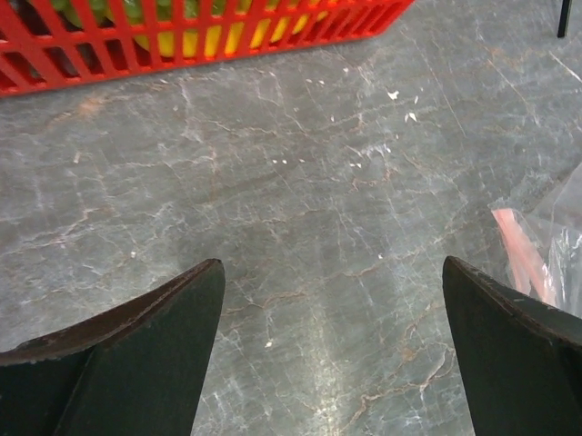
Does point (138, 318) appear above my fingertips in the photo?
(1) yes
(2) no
(2) no

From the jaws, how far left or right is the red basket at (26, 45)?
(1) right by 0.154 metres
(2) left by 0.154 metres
(2) left by 0.154 metres

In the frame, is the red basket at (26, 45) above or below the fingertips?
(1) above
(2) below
(1) above

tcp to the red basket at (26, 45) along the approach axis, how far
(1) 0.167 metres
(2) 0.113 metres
(2) 0.113 metres

